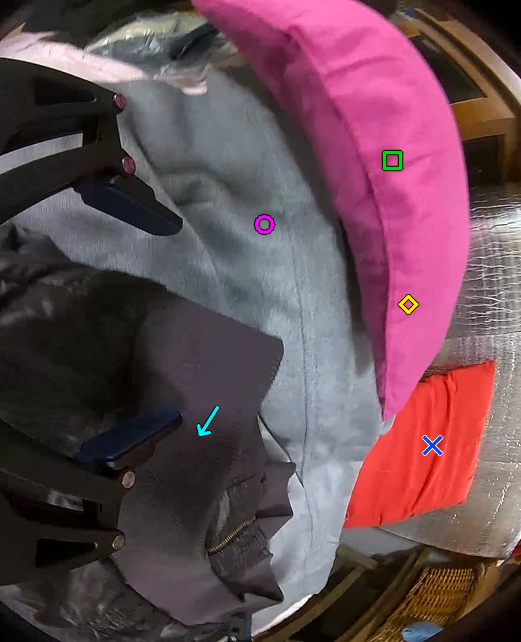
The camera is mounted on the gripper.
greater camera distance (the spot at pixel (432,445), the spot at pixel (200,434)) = the spot at pixel (432,445)
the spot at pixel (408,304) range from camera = 5.2 inches
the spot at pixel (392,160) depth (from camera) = 3.8 inches
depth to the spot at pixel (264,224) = 8.1 inches
